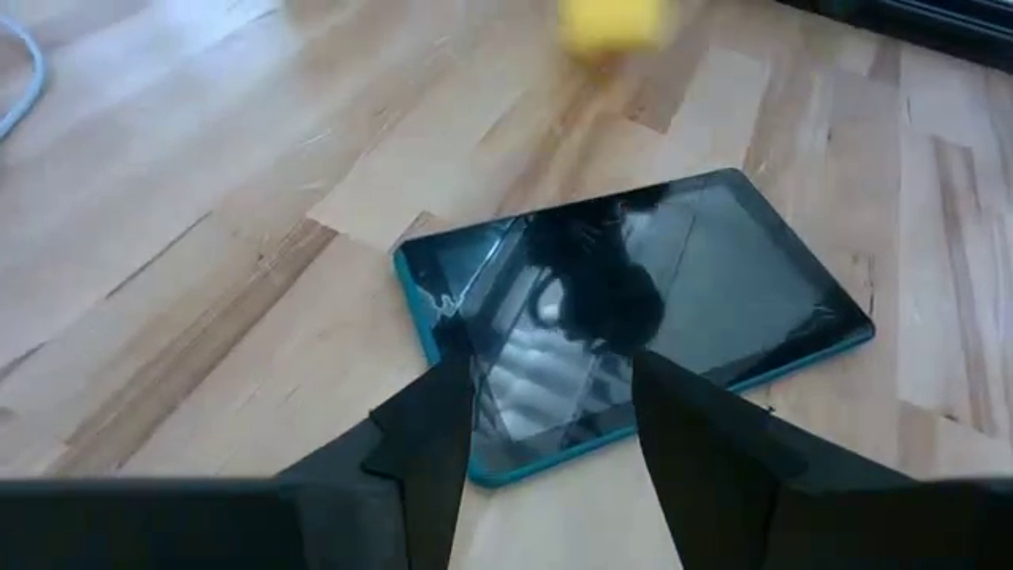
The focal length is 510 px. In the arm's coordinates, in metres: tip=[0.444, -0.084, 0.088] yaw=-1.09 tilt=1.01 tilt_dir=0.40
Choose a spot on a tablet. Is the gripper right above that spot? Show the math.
Tablet: pixel (667, 268)
Spot straight below the gripper: (505, 501)
Error right in the image ≈ 0.075 m
Error up in the image ≈ 0.107 m
Image right, in the arm's axes = (cos(yaw), sin(yaw)) = (cos(-1.09), sin(-1.09)) = (0.462, -0.887)
Image up, in the arm's axes = (-sin(yaw), cos(yaw)) = (0.887, 0.462)
Move = error right × image right + error up × image up = 0.075 × (0.462, -0.887) + 0.107 × (0.887, 0.462) = (0.130, -0.017) m
Goal = tip + move = (0.444, -0.084) + (0.130, -0.017) = (0.574, -0.101) m
Length of the move = √(0.130² + (-0.017)²) = 0.131 m
Lined up (within 0.02 m)? 0.131 ≥ 0.02, so no
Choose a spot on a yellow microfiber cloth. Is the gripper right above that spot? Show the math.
Yellow microfiber cloth: pixel (607, 26)
Spot straight below the gripper: (505, 501)
Error right in the image ≈ 0.056 m
Error up in the image ≈ 0.275 m
Image right, in the arm's axes = (cos(yaw), sin(yaw)) = (cos(-1.09), sin(-1.09)) = (0.462, -0.887)
Image up, in the arm's axes = (-sin(yaw), cos(yaw)) = (0.887, 0.462)
Move = error right × image right + error up × image up = 0.056 × (0.462, -0.887) + 0.275 × (0.887, 0.462) = (0.270, 0.077) m
Goal = tip + move = (0.444, -0.084) + (0.270, 0.077) = (0.714, -0.007) m
Length of the move = √(0.270² + 0.077²) = 0.281 m
Lined up (within 0.02 m)? 0.281 ≥ 0.02, so no
